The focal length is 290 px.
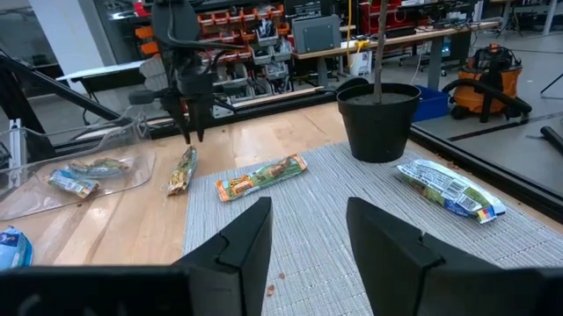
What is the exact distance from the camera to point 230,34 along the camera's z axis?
206.3 centimetres

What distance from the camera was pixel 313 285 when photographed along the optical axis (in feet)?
0.856

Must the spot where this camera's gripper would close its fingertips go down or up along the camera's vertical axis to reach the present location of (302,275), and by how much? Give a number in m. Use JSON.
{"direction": "down", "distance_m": 0.093}

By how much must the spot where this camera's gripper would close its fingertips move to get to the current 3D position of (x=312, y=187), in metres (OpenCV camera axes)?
(0.032, 0.022, 0.294)

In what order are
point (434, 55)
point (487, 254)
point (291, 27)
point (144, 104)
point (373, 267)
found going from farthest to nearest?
point (434, 55) → point (291, 27) → point (144, 104) → point (487, 254) → point (373, 267)

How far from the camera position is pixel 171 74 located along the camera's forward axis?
0.453 metres

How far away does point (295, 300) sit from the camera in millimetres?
250

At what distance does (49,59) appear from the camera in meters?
3.848

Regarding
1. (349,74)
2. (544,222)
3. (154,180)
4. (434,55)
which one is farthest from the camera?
(349,74)

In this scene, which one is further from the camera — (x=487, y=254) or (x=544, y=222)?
(x=544, y=222)

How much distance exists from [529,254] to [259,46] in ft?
6.864

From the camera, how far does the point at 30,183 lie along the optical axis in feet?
1.480

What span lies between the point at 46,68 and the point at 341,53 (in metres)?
4.086

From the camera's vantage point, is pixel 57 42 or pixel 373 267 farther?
pixel 57 42

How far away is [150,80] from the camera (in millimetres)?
2377

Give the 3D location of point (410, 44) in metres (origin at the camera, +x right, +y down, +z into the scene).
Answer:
(1.180, -1.064, 2.618)

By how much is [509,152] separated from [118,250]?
2256 mm

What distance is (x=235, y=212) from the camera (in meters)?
0.375

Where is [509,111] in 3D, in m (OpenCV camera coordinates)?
(1.792, -0.379, 2.225)

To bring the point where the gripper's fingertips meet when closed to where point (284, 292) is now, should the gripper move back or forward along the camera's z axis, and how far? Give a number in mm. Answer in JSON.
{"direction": "forward", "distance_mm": 149}

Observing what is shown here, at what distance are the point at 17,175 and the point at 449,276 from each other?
606mm

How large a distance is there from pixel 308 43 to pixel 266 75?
395 mm

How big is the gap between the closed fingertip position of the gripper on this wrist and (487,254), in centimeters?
24.7

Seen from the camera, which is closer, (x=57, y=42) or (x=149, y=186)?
(x=149, y=186)

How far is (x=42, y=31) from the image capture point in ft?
12.121

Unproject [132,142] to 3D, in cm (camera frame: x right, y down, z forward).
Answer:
(-25.5, -2.8, 48.0)

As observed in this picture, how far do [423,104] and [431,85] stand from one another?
0.586m
